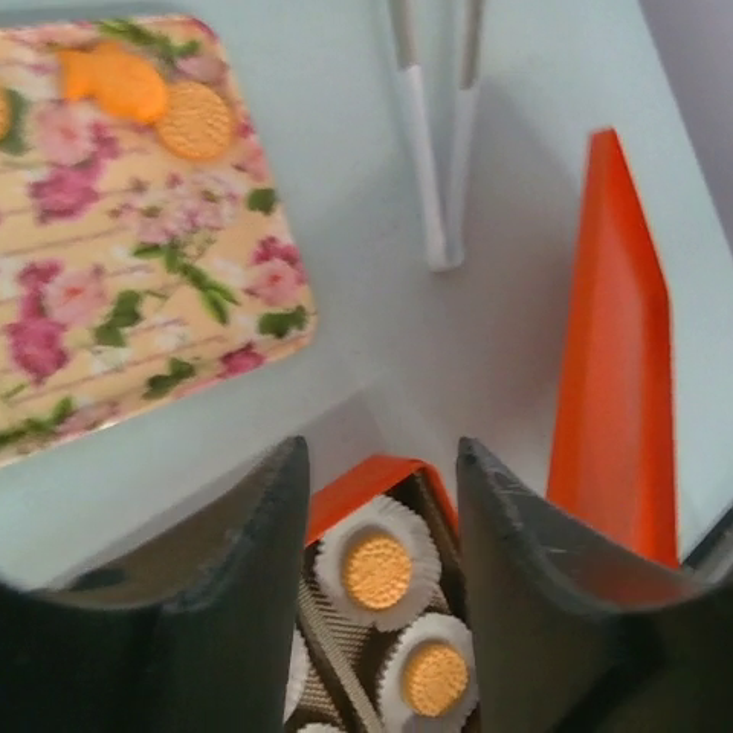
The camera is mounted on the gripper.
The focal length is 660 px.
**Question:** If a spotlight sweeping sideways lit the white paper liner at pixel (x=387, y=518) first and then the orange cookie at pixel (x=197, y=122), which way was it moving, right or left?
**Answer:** left

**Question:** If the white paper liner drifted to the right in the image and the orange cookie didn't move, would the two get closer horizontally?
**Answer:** no

